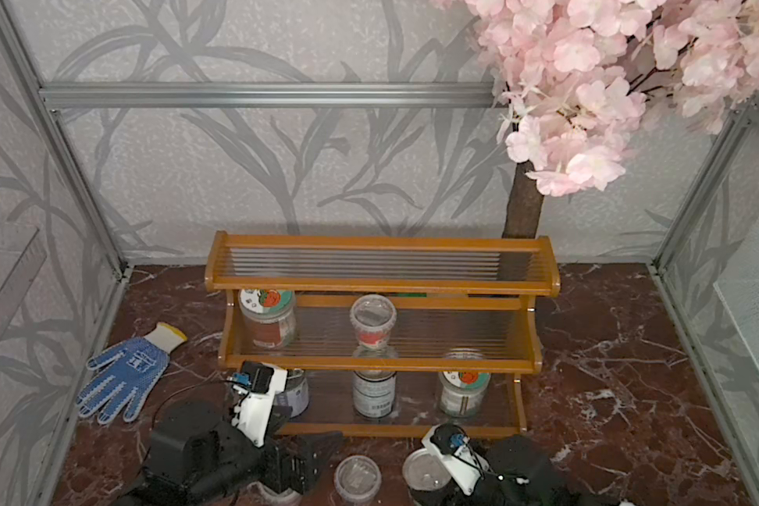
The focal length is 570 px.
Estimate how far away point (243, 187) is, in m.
1.133
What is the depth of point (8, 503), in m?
0.909
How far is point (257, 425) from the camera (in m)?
0.657
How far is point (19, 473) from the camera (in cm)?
93.8
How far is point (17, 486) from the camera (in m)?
0.936
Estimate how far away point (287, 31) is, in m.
0.909
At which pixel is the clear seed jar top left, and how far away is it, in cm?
(261, 504), 89.8 cm
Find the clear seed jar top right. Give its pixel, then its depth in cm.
(358, 479), 86.5 cm
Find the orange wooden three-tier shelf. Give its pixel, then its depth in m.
(373, 336), 0.873 m
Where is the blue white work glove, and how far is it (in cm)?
(126, 372), 105.5 cm
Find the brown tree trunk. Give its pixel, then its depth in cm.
(524, 210), 90.3 cm
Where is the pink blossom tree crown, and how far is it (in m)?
(582, 33), 0.516 m
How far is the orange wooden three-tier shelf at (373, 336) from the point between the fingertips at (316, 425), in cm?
18.5
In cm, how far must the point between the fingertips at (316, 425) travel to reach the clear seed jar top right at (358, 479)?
16.8
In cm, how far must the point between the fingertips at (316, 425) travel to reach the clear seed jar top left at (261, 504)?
23.9
